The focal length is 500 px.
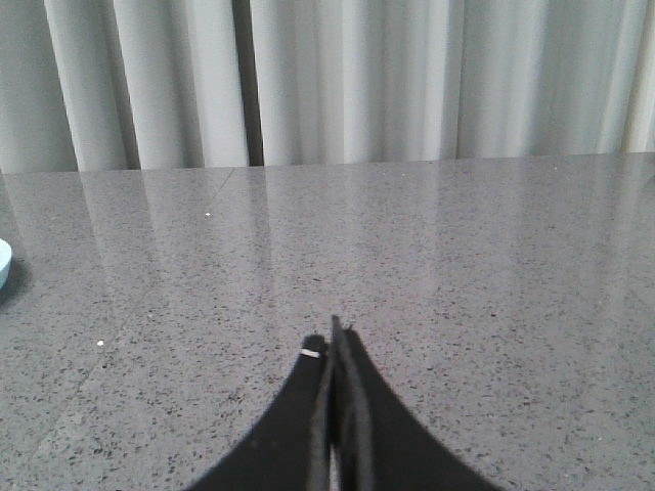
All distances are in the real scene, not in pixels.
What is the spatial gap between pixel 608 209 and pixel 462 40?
0.30 meters

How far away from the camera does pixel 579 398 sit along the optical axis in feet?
0.81

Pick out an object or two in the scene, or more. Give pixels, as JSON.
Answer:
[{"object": "plate", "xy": [5, 262]}]

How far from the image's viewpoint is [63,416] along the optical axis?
0.25 metres

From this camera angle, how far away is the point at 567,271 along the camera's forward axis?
0.37m

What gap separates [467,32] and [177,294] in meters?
0.52

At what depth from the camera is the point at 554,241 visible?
16.61 inches

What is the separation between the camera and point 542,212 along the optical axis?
492 millimetres

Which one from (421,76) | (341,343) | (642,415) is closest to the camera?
(341,343)

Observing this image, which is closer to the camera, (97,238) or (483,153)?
(97,238)

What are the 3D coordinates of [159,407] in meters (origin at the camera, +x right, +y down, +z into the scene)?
(-0.082, 0.086, 0.251)

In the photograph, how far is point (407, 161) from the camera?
0.71 meters

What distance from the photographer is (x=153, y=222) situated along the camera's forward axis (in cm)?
50.6

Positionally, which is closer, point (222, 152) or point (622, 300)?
point (622, 300)

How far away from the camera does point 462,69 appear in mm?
677

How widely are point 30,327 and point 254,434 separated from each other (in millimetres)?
311

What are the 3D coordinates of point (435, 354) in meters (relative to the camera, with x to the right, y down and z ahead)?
(0.062, 0.067, 0.282)

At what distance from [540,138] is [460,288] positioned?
44.9 centimetres
